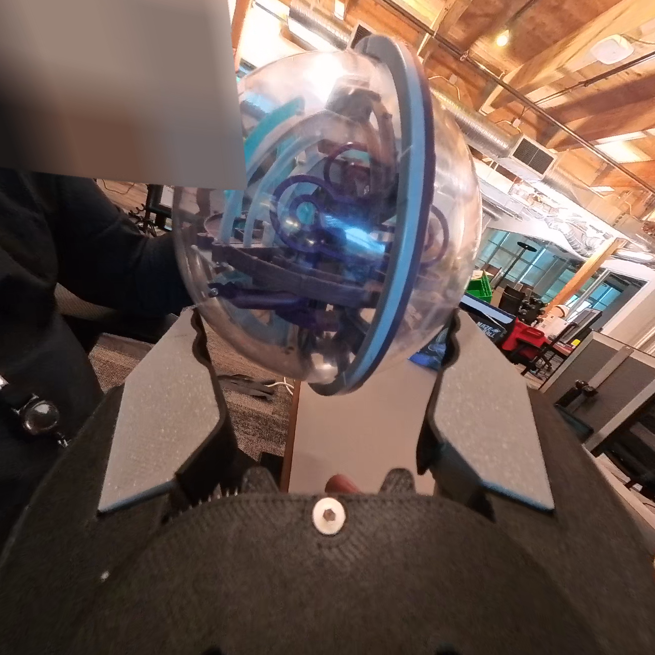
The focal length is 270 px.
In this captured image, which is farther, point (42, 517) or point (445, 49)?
point (445, 49)

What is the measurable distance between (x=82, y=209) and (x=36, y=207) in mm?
62

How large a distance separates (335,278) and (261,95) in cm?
7.3

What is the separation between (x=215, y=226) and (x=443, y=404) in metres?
0.099

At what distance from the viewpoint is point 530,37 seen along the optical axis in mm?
3182

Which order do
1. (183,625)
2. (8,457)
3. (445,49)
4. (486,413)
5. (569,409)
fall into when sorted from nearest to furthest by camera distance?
1. (183,625)
2. (486,413)
3. (8,457)
4. (569,409)
5. (445,49)

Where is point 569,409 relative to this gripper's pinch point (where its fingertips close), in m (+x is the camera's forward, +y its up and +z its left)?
(0.688, -0.265, -0.742)

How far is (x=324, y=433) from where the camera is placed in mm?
339

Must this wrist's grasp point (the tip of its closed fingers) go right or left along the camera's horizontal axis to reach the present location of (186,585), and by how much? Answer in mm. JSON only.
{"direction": "left", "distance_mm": 21}

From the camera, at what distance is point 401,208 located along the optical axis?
0.265ft

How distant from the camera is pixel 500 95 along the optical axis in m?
3.872

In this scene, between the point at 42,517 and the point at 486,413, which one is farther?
the point at 486,413

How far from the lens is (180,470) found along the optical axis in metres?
0.060

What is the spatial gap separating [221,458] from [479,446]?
0.064 metres

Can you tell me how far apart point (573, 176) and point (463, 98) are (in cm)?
218.6

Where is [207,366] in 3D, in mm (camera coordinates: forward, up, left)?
(94, -13, 41)

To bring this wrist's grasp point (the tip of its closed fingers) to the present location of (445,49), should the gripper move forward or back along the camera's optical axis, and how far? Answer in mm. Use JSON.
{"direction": "forward", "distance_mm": 3693}

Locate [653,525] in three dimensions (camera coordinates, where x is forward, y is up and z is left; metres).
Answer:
(0.506, -0.364, -0.600)

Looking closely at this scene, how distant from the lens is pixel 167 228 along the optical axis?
2039 mm

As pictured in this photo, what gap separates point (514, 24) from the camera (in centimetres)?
312.1

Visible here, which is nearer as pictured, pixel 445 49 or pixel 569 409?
pixel 569 409

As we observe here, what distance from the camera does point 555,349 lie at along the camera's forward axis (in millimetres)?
2503

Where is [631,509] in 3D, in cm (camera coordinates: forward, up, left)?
(52.2, -34.6, -57.8)

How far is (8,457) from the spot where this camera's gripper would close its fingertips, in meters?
0.264

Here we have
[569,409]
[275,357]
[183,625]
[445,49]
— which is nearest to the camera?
[183,625]

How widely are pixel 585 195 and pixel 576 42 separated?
2.562m

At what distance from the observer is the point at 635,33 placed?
7.224 feet
